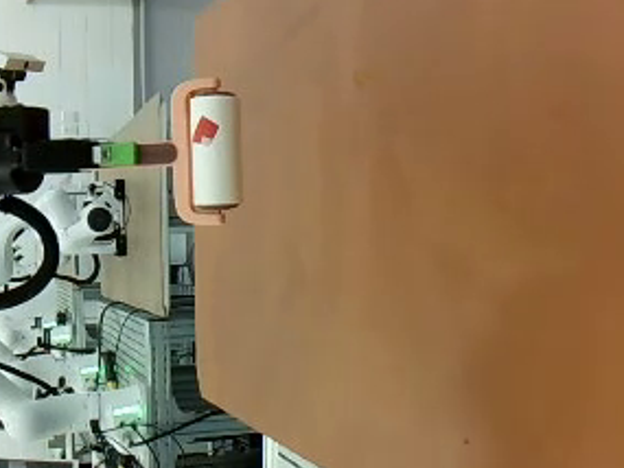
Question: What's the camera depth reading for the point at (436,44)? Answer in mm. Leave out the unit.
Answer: 633

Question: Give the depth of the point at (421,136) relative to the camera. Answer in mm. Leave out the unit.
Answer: 648

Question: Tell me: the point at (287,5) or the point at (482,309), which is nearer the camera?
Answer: point at (482,309)

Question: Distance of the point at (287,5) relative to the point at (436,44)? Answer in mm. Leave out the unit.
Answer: 363

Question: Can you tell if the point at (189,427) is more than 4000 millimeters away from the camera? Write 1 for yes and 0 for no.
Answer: 0

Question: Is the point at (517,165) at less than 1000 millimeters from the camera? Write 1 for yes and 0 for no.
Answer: 1

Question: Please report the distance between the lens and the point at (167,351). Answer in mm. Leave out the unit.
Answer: 1764

